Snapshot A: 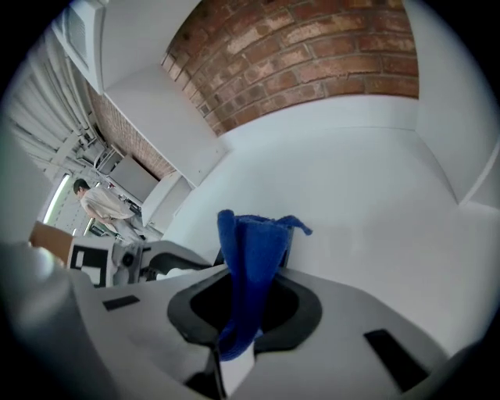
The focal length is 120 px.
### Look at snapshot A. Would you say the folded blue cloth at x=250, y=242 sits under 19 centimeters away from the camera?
yes

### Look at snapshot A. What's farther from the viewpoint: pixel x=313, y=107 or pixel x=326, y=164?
pixel x=313, y=107

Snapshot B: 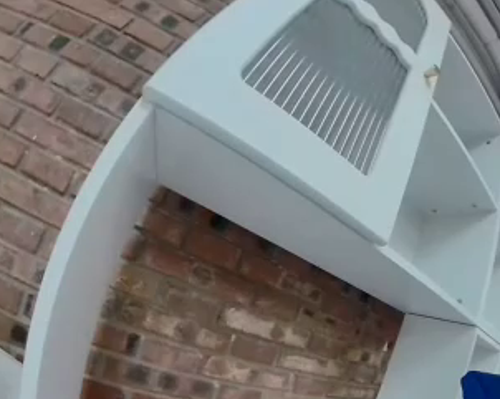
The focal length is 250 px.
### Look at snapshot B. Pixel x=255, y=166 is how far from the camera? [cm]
26.2

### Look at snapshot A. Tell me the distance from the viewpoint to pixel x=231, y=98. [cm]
36.3

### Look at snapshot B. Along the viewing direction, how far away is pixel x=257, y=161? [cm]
25.3

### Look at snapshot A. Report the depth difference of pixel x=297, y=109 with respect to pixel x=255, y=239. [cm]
18.7

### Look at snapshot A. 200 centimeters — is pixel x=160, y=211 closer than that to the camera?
yes

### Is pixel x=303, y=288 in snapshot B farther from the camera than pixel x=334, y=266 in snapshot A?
yes

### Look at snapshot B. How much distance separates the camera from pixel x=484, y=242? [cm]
44.5

